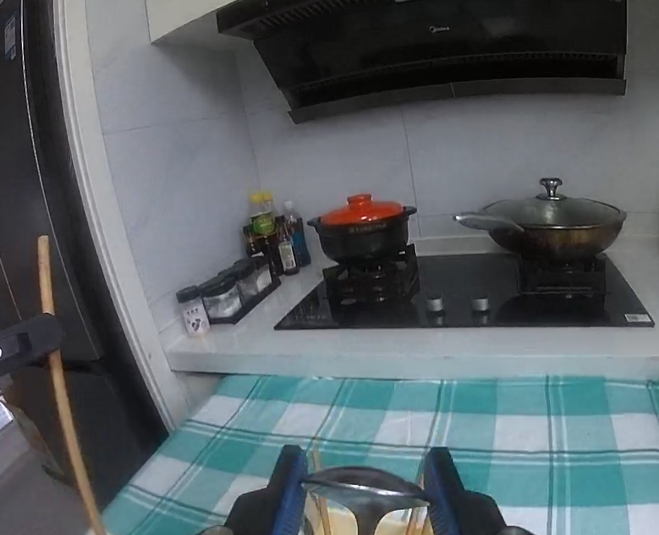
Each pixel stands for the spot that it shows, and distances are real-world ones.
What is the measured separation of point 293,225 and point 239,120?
378 millimetres

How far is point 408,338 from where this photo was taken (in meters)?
0.729

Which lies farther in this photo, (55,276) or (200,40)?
(200,40)

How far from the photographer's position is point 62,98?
2.249 ft

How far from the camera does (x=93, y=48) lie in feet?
2.365

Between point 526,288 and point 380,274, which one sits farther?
point 380,274

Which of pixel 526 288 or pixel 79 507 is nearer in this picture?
pixel 526 288

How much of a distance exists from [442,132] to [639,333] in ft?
2.400

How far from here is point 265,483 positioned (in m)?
0.521

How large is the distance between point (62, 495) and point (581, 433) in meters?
2.199

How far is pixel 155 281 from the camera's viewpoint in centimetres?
89.4

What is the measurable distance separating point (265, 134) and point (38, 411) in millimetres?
1295

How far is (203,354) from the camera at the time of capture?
85.1cm

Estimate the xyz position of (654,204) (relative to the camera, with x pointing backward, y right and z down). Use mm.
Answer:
(-901, 874, -222)

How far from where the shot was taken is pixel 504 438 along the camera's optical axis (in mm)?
504

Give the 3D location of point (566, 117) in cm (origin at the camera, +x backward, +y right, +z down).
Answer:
(-94.1, 60.4, -42.5)

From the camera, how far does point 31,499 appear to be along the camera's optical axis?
155.0cm

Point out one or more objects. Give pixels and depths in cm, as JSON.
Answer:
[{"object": "steel ladle", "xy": [364, 487], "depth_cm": 9.6}]
